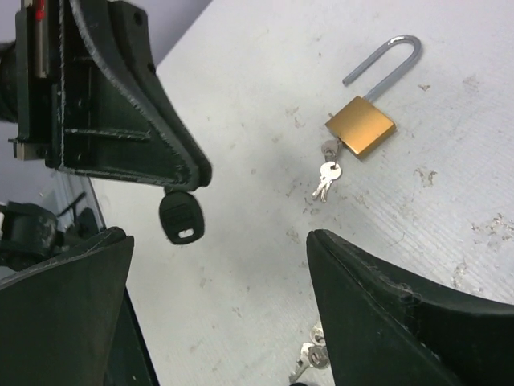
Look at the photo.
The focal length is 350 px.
(1) what's the side-to-side gap from the fingers to the key at pixel 330,170
Answer in meters. A rough figure will do. Leave out the unit. Count left as positive.
Solution: -0.11
(2) How far ahead of the fingertips, along the approach axis, is the brass padlock, in meters? A rough figure will do. Leave out the unit.
Solution: 0.19
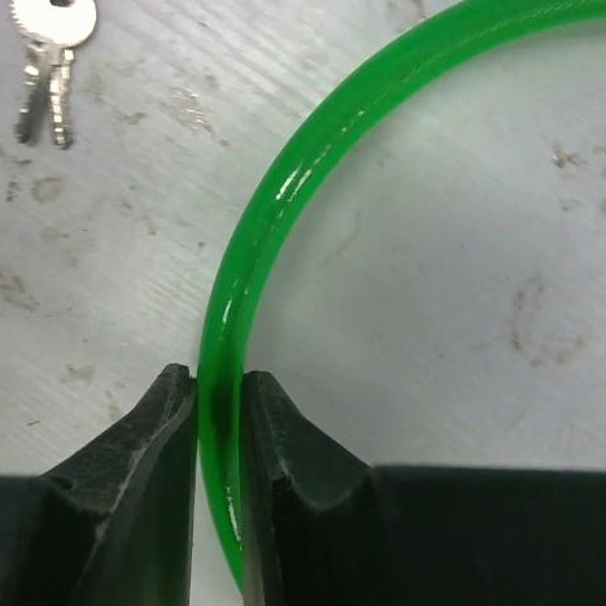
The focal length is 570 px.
(3) what's the side-to-side gap from the fingers to the key at pixel 56,31
Answer in meters. A rough figure will do. Leave out the unit. Use signs: + is left.
Solution: 0.04
(4) How far ahead of the fingertips, along the approach axis, is the key at pixel 56,31, in meters? A rough figure will do. Leave out the unit.
Solution: 0.07
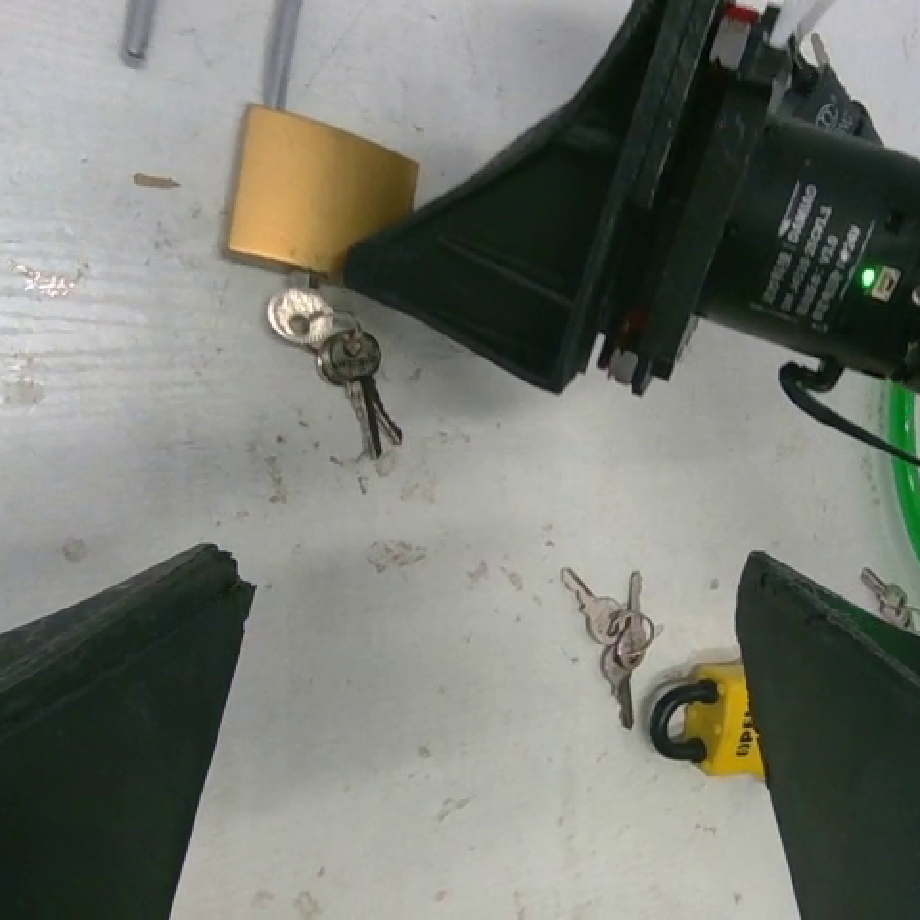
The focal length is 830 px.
(5) what's the side-to-side gap from the fingers to the brass padlock at pixel 326,186
Answer in meters. A rough figure will do. Leave out the unit. Positive means left.
Solution: 0.05
(6) How far ahead of the fingertips, along the approach axis, is the key at pixel 349,353, in meters? A rough figure will do. Leave out the unit.
Solution: 0.12
